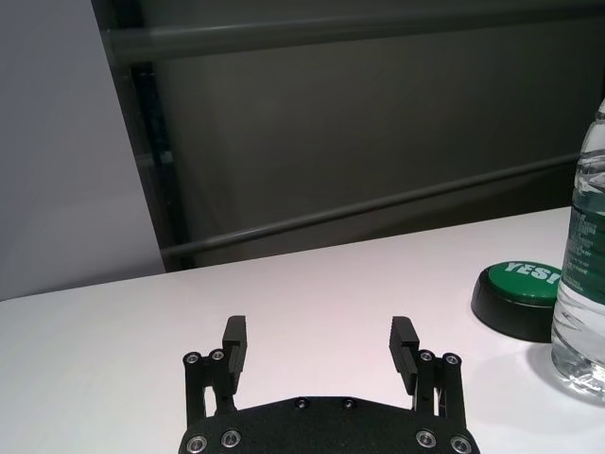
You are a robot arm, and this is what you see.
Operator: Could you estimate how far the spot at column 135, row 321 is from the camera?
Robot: 39.4 cm.
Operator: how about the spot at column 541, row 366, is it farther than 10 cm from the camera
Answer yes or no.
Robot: Yes.
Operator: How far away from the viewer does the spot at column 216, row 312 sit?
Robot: 38.8 cm.
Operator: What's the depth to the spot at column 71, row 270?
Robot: 50.0 cm.
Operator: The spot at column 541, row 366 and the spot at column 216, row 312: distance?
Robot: 28.8 cm.
